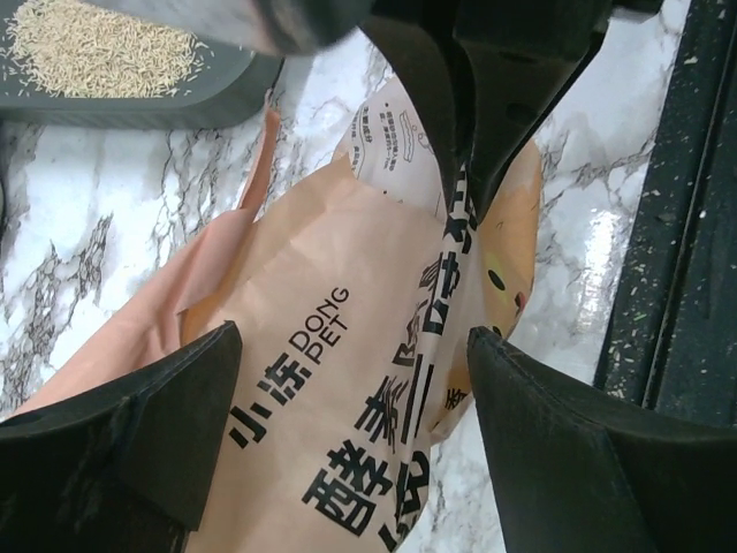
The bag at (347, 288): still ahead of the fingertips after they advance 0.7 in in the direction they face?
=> yes
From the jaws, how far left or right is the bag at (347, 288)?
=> left 0.1 in
